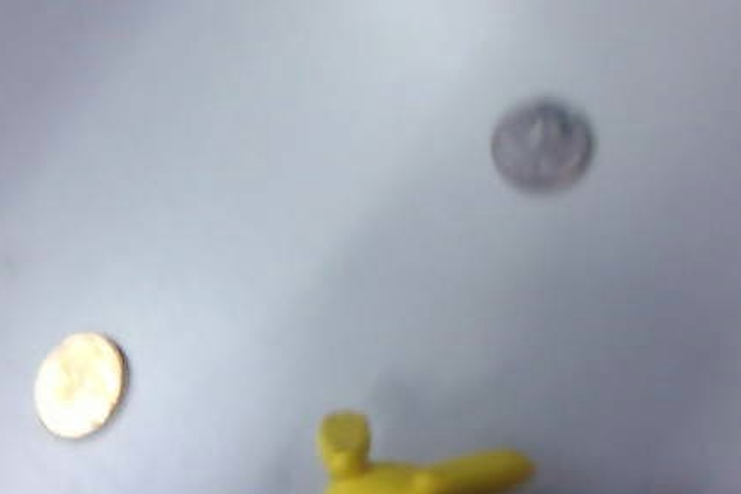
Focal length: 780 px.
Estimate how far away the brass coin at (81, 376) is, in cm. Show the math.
Real size ≈ 2.2 cm
Edges: (81, 332), (81, 439)
Apparent size = 439 - 332 = 107 px
Depth = focal length * real size / apparent size = 780 * 2.2 / 107 = 16.0 cm
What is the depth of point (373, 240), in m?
0.154
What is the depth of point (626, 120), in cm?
14.7
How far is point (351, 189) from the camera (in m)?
0.160
